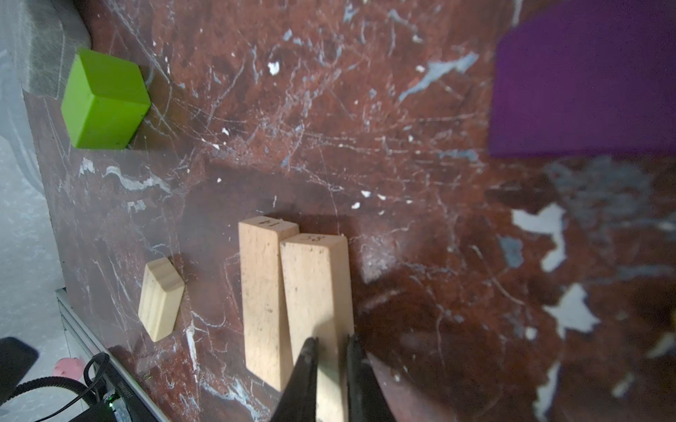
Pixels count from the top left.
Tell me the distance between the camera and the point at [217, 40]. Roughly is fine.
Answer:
Roughly 12cm
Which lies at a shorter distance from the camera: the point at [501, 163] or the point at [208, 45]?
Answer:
The point at [501, 163]
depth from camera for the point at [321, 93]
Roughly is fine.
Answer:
Roughly 9cm
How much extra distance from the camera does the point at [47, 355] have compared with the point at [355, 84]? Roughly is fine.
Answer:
Roughly 38cm
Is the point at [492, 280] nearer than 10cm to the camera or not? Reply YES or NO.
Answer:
YES
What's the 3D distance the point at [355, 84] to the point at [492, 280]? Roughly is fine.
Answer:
Roughly 8cm
